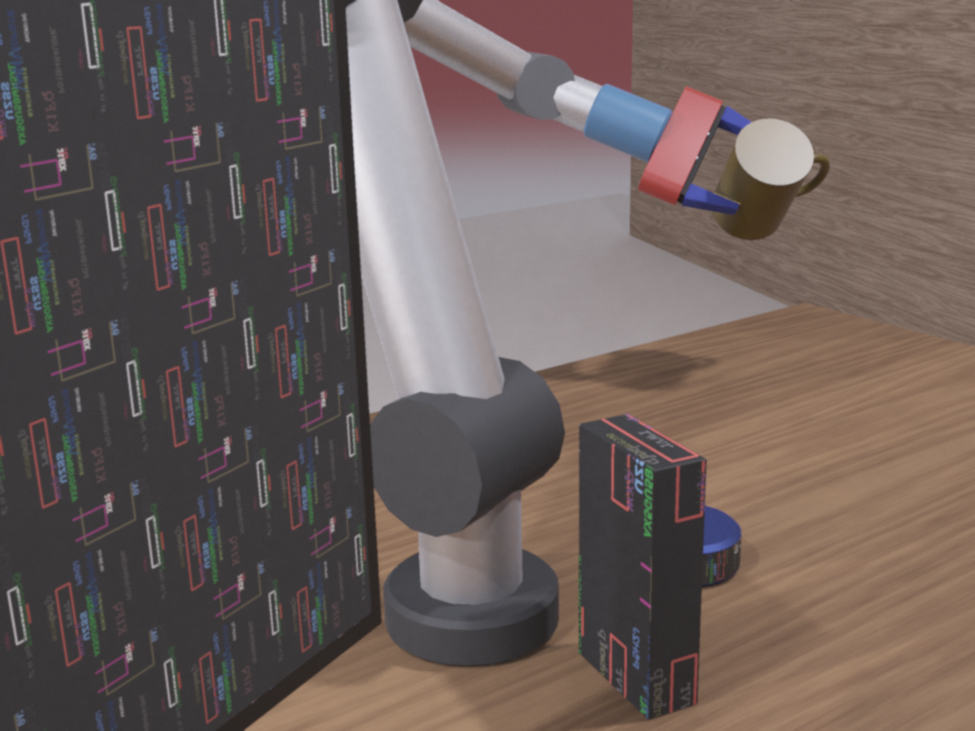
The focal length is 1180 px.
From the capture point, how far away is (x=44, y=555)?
420 millimetres

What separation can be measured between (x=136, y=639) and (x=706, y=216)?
15.974 ft

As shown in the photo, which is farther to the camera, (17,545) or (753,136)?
(753,136)

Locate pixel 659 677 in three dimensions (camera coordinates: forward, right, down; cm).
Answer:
(73.2, 10.6, 19.3)

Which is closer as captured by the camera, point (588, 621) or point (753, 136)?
point (588, 621)

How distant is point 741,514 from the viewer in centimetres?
101.3

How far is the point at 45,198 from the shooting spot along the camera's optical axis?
0.399m

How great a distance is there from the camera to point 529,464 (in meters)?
0.795

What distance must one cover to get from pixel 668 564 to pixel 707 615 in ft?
0.551

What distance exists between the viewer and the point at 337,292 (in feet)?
1.787

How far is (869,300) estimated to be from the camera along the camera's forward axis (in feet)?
13.505

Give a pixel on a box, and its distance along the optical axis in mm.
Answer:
[641,561], 714 mm

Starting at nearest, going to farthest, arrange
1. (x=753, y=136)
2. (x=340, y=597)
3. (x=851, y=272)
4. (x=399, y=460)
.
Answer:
(x=340, y=597) < (x=399, y=460) < (x=753, y=136) < (x=851, y=272)

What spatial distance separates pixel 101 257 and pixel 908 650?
0.619m

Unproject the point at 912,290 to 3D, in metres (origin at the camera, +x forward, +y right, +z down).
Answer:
(3.890, 1.400, -0.247)

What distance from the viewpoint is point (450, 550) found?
31.46 inches

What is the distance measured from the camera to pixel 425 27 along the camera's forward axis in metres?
1.155

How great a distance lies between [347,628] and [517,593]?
0.251m
